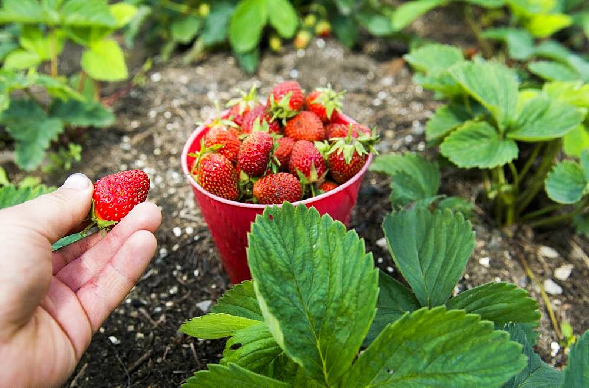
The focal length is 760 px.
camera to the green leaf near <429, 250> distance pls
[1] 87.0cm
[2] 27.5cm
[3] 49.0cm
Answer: 3
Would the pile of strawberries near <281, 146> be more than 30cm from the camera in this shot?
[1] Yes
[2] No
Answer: 1
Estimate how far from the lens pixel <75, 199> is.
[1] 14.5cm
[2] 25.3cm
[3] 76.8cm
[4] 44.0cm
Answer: 4
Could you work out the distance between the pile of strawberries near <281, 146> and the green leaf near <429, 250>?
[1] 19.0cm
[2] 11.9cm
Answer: 2
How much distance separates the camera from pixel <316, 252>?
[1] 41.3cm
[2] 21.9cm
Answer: 1
